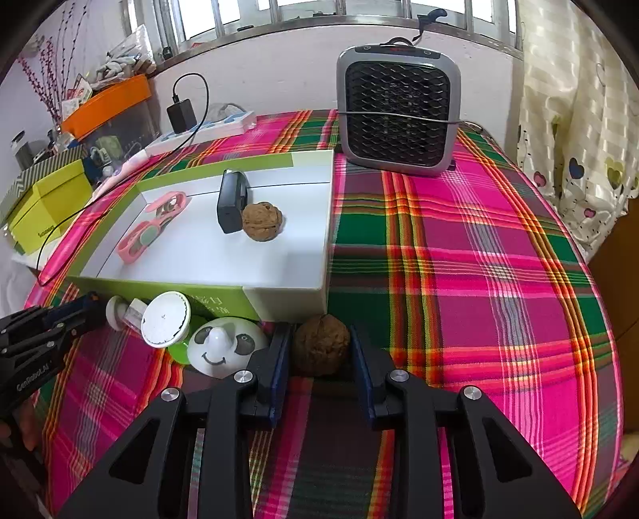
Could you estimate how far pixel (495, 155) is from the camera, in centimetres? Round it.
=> That's 27 centimetres.
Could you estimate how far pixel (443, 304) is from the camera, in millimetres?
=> It's 133 millimetres away.
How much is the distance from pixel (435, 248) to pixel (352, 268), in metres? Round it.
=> Best guess: 0.06 metres.
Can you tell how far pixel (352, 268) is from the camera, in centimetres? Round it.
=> About 16 centimetres.
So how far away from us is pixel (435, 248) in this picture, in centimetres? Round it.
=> The camera is 16 centimetres from pixel (435, 248).
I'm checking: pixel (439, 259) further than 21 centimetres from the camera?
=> no
